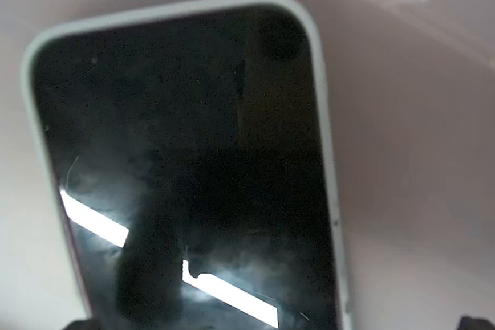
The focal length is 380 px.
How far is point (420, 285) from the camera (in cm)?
12.2
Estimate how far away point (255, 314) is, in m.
0.119
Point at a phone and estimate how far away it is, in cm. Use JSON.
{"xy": [178, 110], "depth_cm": 10.6}
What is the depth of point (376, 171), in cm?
11.5
